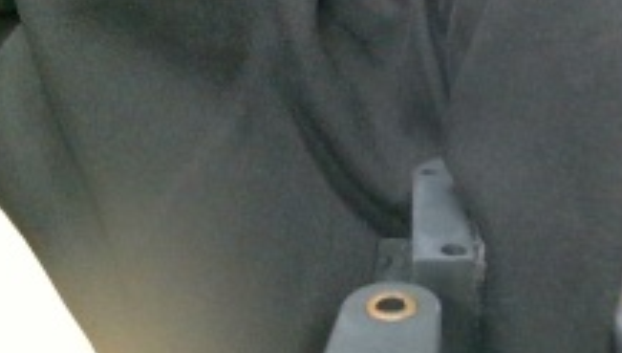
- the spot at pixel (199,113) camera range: 14.2 centimetres
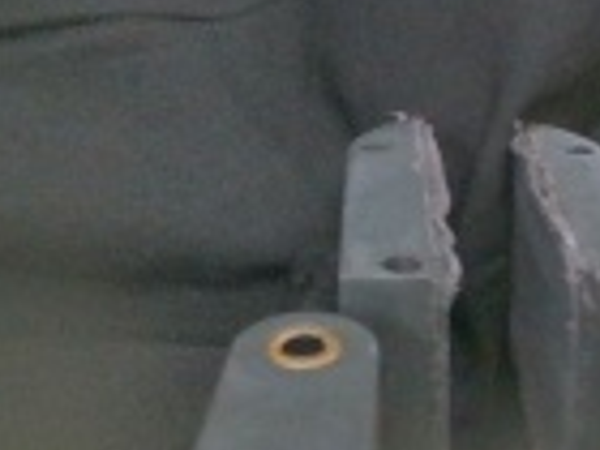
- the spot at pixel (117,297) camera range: 14.3 centimetres
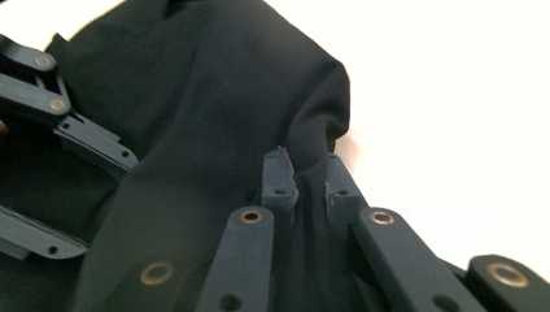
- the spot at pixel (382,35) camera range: 18.2 centimetres
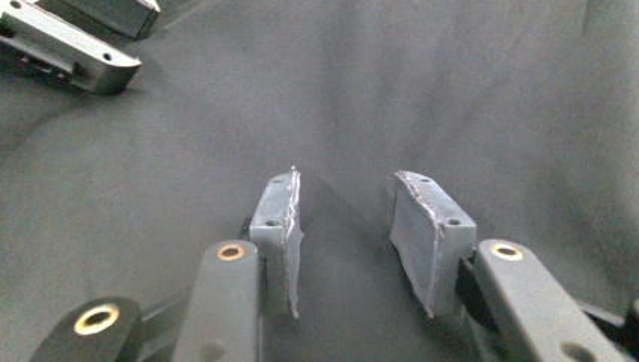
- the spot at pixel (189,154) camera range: 13.9 centimetres
